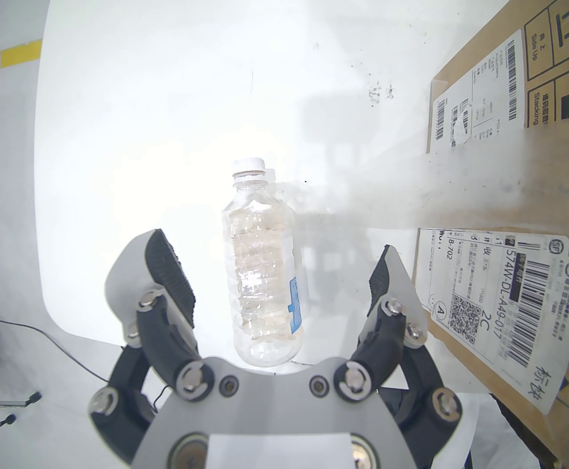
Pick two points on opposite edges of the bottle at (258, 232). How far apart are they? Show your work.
Actual size ≈ 17.7 cm
Opposite edges: (253, 157), (269, 366)
Size in pixels = √((269 − 253)² + (366 − 157)²) = 210 px
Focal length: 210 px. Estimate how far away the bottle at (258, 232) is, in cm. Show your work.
Depth = focal length × actual size ÷ size in pixels = 210 × 17.7 ÷ 210 = 17.7 cm
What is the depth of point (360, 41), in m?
0.194
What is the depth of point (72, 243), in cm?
25.8
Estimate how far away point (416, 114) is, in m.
0.198
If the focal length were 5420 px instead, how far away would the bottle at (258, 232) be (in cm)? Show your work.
Depth = focal length × actual size ÷ size in pixels = 5420 × 17.7 ÷ 210 = 456.8 cm
